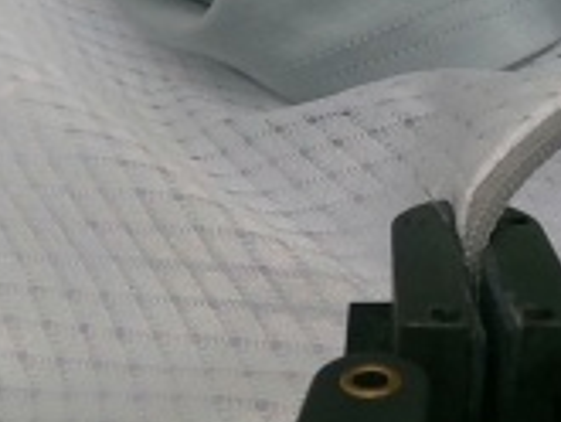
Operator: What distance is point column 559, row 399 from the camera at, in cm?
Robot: 7
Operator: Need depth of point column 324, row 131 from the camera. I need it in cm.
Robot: 17
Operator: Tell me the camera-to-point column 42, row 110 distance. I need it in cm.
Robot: 19
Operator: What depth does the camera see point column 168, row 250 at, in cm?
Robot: 16
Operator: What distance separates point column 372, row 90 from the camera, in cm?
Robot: 17
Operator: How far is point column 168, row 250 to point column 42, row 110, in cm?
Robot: 5
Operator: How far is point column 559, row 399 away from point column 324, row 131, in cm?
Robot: 11
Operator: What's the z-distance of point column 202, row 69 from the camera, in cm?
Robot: 19
